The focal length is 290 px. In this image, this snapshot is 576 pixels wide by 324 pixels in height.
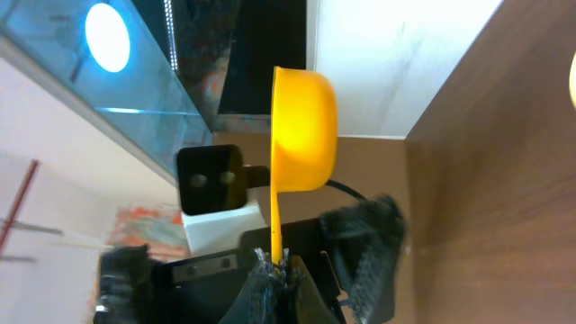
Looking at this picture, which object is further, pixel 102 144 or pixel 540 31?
pixel 102 144

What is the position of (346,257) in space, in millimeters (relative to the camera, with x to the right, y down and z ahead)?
(34, 52, 159)

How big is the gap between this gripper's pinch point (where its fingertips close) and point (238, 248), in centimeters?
8.4

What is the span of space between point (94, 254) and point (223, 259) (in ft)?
8.33

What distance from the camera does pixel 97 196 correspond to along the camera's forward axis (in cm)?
215.8

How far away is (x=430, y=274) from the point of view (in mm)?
793

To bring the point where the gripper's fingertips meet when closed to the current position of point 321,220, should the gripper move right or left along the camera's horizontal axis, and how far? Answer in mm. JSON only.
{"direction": "right", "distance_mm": 22}

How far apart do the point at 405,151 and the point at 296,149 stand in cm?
104.9

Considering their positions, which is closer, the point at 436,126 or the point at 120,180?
the point at 436,126

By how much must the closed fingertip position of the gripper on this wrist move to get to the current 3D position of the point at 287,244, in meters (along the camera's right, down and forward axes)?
(0.001, 0.015, 0.080)

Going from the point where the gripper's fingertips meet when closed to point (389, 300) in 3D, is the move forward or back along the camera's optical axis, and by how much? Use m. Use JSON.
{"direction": "forward", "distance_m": 0.039}

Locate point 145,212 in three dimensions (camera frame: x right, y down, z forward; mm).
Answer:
(-1129, 413, 2344)

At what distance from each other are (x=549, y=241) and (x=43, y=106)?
1.48 meters

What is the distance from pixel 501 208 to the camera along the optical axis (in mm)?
519

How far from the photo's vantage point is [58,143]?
139.1cm

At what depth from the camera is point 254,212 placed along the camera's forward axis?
193mm

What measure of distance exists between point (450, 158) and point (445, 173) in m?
0.04

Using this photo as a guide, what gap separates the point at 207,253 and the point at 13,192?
205.2 centimetres

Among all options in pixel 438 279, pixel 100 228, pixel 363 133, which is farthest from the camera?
pixel 100 228

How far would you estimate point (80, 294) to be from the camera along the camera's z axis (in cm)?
206.1

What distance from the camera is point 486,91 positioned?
23.13 inches

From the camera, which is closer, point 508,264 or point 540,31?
point 540,31

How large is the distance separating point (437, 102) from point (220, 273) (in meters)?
0.83

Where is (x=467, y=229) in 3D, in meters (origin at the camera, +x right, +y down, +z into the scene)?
(0.394, 0.148, 0.627)

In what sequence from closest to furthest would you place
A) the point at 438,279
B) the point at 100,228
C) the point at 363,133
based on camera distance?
the point at 438,279 < the point at 363,133 < the point at 100,228

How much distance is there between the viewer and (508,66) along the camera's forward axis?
0.53m

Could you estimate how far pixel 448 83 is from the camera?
75.5 centimetres
